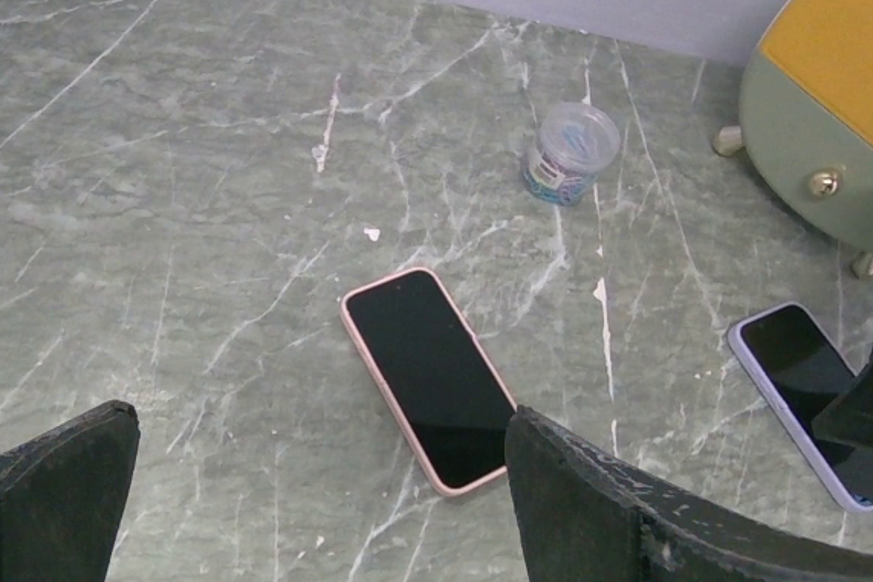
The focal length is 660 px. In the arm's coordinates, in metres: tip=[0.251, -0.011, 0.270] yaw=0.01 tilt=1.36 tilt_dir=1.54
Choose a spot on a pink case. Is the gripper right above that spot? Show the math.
Pink case: pixel (444, 489)
Spot straight below the gripper: (257, 567)
Gap right in the picture ≈ 0.109 m
Gap up in the picture ≈ 0.048 m
Picture right, in the arm's axes = (cos(yaw), sin(yaw)) = (cos(0.01), sin(0.01)) = (1.000, 0.010)
Picture up, in the arm's axes = (-sin(yaw), cos(yaw)) = (-0.010, 1.000)
Move = gap right × picture right + gap up × picture up = 0.109 × (1.000, 0.010) + 0.048 × (-0.010, 1.000) = (0.109, 0.049) m
Target = tip + move = (0.251, -0.011) + (0.109, 0.049) = (0.360, 0.038) m
Length of the move = √(0.109² + 0.049²) = 0.120 m
Lined up (within 0.02 m)? 0.120 ≥ 0.02, so no
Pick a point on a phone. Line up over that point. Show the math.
Phone: pixel (434, 375)
Spot straight below the gripper: (257, 567)
Gap right in the picture ≈ 0.106 m
Gap up in the picture ≈ 0.122 m
Picture right, in the arm's axes = (cos(yaw), sin(yaw)) = (cos(0.01), sin(0.01)) = (1.000, 0.010)
Picture up, in the arm's axes = (-sin(yaw), cos(yaw)) = (-0.010, 1.000)
Move = gap right × picture right + gap up × picture up = 0.106 × (1.000, 0.010) + 0.122 × (-0.010, 1.000) = (0.105, 0.123) m
Target = tip + move = (0.251, -0.011) + (0.105, 0.123) = (0.356, 0.112) m
Length of the move = √(0.105² + 0.123²) = 0.162 m
Lined up to begin with (within 0.02 m)? 0.162 ≥ 0.02, so no
